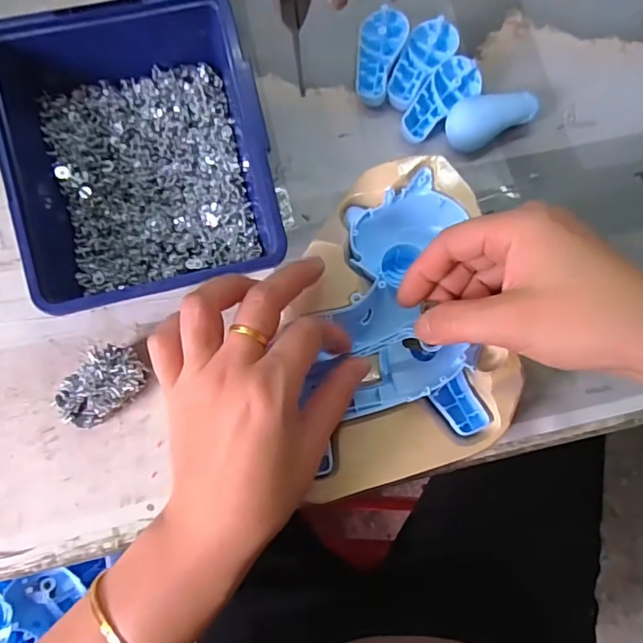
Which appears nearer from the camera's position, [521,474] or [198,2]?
[198,2]

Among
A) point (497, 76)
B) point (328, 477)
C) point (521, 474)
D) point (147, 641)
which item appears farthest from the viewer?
point (521, 474)

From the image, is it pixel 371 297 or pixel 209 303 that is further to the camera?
pixel 371 297

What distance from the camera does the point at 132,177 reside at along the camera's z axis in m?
0.339

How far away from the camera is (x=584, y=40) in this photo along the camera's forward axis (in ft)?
1.275

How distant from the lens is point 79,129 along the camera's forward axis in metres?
0.329

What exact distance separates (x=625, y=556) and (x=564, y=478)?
2.300 ft

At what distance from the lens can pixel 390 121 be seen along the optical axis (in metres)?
0.374

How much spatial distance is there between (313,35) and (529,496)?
0.440 metres

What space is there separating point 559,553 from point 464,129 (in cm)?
38.4

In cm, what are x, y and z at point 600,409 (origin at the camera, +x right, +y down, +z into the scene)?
(18.6, 5.9, 32.6)

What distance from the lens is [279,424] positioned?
8.88 inches

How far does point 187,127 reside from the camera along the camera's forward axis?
0.338m

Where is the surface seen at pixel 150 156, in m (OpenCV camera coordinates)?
(-0.110, -0.105, 0.339)

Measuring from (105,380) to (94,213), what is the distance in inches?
4.26

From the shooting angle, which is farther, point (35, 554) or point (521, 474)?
point (521, 474)

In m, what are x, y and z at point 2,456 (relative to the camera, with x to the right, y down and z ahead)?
(-0.199, 0.085, 0.320)

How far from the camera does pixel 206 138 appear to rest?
338mm

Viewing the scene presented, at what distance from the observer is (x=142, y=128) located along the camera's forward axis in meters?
0.336

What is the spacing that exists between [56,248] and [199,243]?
0.272ft

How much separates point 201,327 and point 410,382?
13.1cm

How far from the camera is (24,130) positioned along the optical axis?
31.2 centimetres

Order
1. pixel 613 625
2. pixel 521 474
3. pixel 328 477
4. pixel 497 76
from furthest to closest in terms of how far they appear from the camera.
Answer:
1. pixel 613 625
2. pixel 521 474
3. pixel 497 76
4. pixel 328 477
